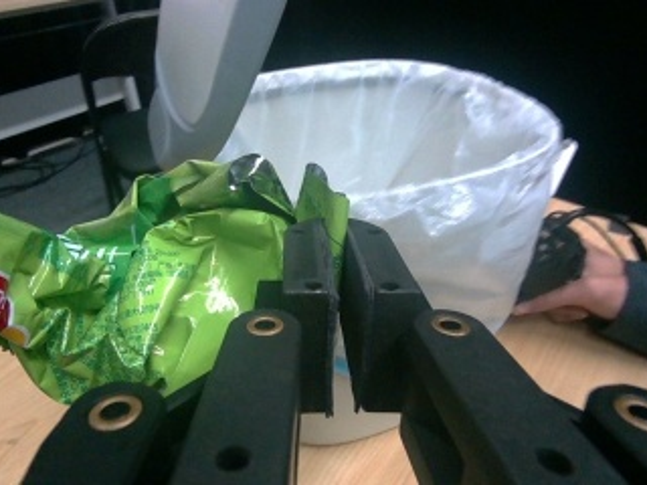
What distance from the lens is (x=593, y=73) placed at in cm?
115.5

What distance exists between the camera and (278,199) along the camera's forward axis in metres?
0.131

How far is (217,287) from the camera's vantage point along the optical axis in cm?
11.1

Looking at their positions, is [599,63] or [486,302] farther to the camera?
[599,63]

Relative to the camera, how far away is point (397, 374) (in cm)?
8.3

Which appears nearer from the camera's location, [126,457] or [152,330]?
[126,457]

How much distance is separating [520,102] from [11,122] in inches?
72.75

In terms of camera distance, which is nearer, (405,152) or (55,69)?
(405,152)

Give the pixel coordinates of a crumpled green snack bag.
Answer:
[124,273]

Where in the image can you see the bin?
[429, 172]

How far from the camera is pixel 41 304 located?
0.109 metres

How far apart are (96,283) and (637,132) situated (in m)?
1.389

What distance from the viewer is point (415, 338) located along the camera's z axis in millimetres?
74

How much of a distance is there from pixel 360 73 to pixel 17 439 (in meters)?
0.409

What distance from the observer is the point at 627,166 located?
122.0 centimetres

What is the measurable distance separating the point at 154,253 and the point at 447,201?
13.3 cm

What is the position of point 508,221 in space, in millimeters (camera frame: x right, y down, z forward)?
(91, -10, 224)

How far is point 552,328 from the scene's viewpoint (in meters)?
0.456

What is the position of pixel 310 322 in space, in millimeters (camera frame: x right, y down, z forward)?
(-3, 15, 80)
